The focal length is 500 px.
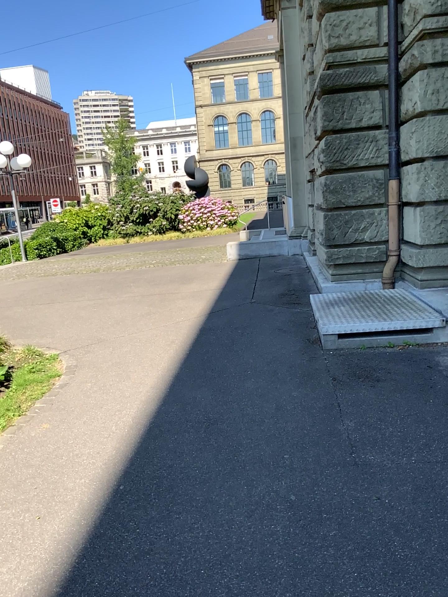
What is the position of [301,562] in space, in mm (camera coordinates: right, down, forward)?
(325, 1125, 2062)

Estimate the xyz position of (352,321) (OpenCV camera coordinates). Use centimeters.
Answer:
(127, 29, 486)

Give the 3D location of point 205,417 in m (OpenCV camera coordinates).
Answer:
(-0.12, 0.88, 3.49)

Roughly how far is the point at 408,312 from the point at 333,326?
30.8 inches

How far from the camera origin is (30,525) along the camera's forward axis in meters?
2.49

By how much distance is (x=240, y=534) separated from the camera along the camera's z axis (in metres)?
2.26

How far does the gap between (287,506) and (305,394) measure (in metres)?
1.34

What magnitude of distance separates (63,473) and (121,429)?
0.56 metres

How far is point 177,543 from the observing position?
2244mm

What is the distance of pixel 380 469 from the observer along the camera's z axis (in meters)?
2.66

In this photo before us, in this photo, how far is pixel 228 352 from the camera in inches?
189

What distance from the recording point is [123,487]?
2723 millimetres

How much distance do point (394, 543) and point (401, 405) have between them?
1370mm

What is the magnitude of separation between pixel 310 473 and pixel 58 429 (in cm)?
183

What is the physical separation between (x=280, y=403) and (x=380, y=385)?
79cm

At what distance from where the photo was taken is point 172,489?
265 cm

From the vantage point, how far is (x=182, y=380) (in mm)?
4234

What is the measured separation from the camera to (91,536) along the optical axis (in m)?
2.35
